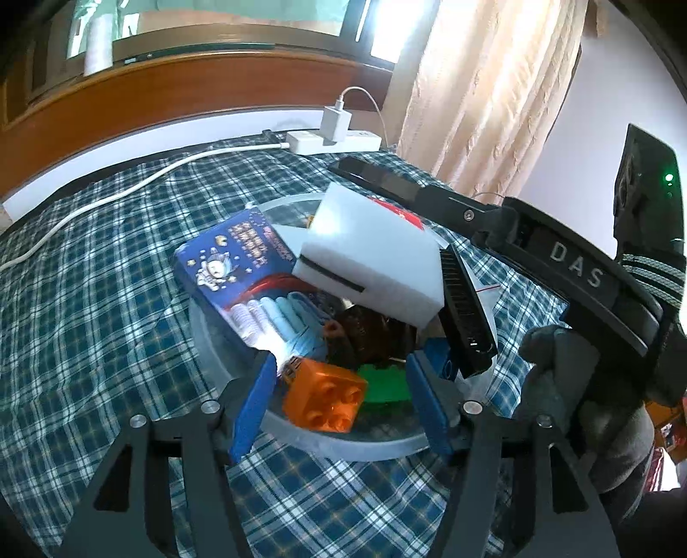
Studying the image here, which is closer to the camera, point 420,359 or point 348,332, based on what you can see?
point 420,359

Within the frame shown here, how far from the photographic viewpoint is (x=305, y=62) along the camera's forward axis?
34.7 centimetres

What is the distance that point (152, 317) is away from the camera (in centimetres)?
15.9

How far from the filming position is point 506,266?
299mm

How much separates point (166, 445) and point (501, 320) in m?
0.28

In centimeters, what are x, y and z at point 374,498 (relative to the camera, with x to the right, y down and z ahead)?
(2.1, 12.4, 11.7)

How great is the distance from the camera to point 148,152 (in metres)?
0.30

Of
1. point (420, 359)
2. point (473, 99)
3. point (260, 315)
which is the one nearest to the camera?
point (420, 359)

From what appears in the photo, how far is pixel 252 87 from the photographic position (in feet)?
1.11

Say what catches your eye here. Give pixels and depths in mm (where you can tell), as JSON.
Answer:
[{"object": "orange block", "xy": [326, 397], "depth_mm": 108}, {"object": "blue marker box", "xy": [241, 266], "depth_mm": 129}, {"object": "white sponge", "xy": [369, 258], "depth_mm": 133}, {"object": "green block", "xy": [384, 384], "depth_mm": 136}, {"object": "black comb", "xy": [468, 318], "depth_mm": 153}, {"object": "clear round container", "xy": [365, 449]}]

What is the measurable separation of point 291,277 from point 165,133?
38.7 cm

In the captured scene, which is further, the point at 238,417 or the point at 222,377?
the point at 222,377

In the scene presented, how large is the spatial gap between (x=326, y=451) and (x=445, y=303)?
4.47 inches

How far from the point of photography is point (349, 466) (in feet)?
0.42

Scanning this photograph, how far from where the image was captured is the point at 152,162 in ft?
0.97

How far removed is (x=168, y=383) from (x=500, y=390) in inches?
9.73

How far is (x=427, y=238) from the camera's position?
164mm

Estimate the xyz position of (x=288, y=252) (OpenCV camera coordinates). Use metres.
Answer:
(-0.029, -0.020, 0.149)
